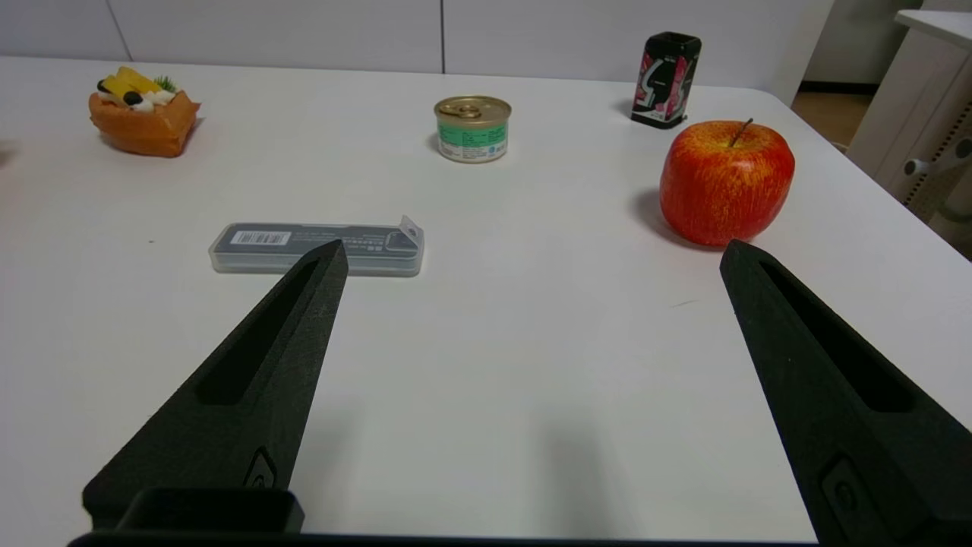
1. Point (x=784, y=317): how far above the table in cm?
~13.2 cm.
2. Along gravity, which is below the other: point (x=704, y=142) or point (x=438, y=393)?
Point (x=438, y=393).
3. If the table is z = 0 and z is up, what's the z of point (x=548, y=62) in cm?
~1.7 cm.
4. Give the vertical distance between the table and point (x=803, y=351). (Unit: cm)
~13.2 cm.
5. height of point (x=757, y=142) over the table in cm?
~7.2 cm.
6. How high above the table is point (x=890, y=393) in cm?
~13.3 cm.
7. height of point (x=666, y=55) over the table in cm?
~6.7 cm.
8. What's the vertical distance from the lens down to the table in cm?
~19.5 cm.
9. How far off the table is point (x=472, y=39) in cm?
~3.8 cm.
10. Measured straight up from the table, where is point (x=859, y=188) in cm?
~0.0 cm.
